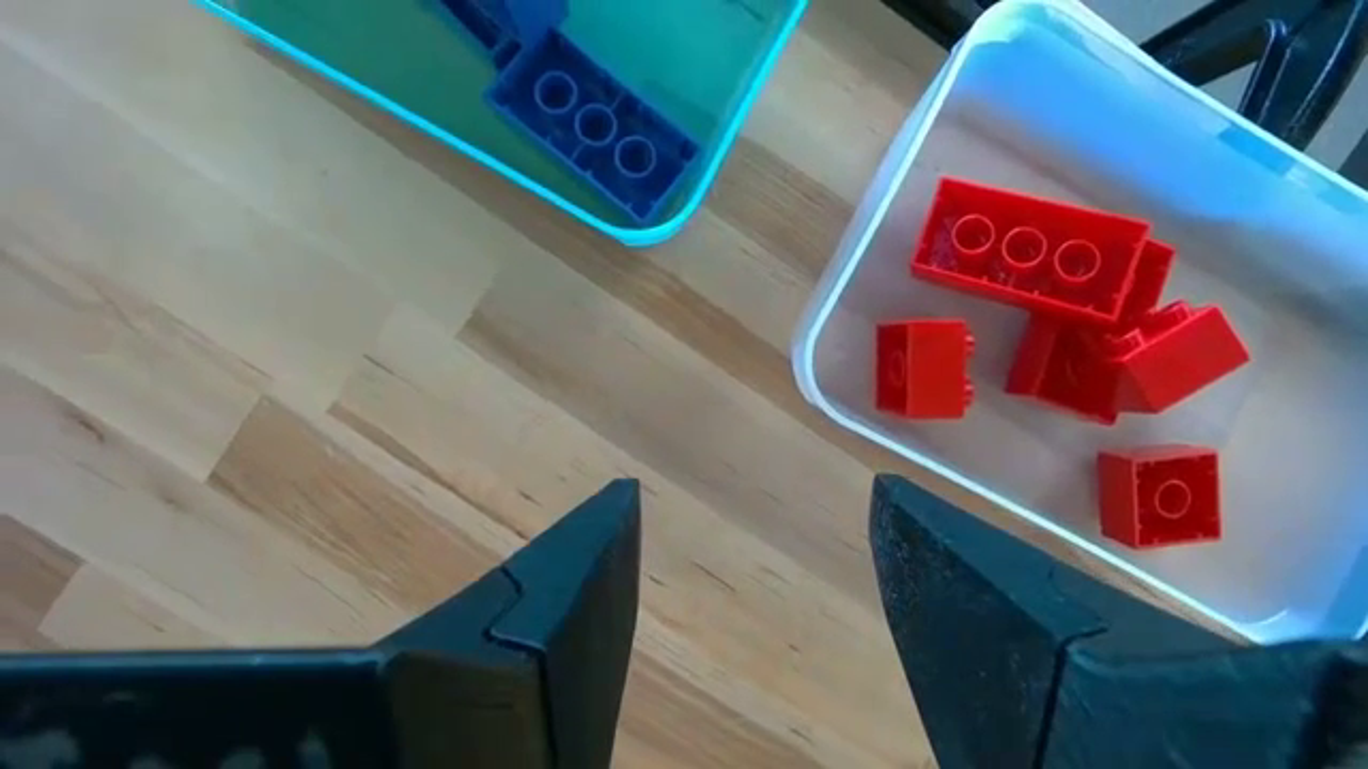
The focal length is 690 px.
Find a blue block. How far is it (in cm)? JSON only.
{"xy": [558, 95], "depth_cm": 22.4}
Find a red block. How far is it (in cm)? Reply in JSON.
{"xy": [1157, 479], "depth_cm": 24.5}
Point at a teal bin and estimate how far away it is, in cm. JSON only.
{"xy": [687, 52], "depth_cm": 24.5}
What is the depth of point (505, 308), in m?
0.25
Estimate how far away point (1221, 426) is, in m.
0.27
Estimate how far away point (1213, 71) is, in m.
0.26
